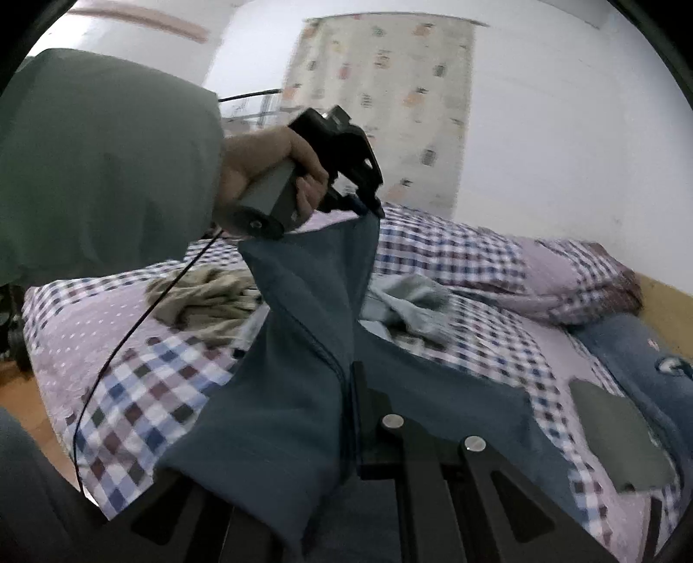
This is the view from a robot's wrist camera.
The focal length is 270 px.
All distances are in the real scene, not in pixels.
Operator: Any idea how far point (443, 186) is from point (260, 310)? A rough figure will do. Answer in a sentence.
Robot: The direct distance between point (443, 186) and point (260, 310) works out to 120 cm.
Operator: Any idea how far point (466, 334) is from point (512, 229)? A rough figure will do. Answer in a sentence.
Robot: The direct distance between point (466, 334) and point (512, 229) works out to 93 cm.
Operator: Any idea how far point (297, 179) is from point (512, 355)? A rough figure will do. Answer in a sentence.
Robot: The direct distance between point (297, 179) and point (512, 355) works out to 60 cm.
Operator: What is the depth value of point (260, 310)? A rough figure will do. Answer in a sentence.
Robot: Looking through the camera, point (260, 310) is about 45 cm away.
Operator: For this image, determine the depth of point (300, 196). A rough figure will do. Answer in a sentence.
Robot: From the lens, point (300, 196) is about 20 cm away.
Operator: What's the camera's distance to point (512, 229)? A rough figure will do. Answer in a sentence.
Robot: The camera is separated from point (512, 229) by 115 cm.
